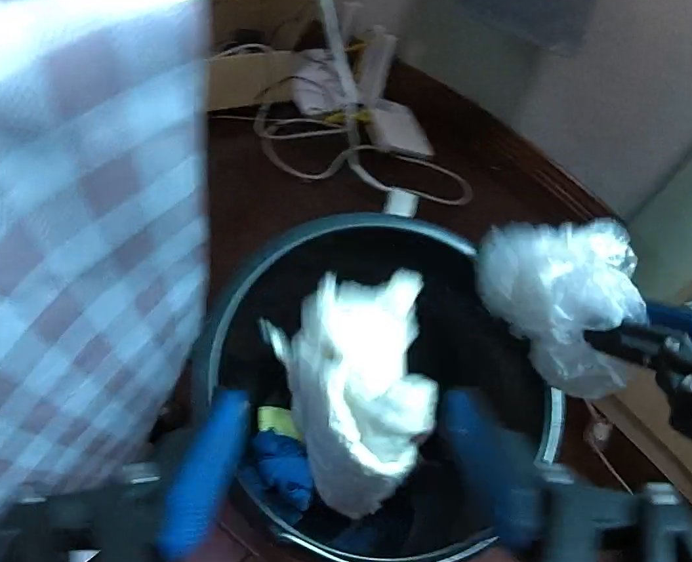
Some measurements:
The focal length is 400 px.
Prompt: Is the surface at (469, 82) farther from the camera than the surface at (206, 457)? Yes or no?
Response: Yes

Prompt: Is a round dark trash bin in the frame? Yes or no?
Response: Yes

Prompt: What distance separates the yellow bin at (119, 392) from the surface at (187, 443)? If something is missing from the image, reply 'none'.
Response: none

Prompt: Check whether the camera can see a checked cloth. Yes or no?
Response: Yes

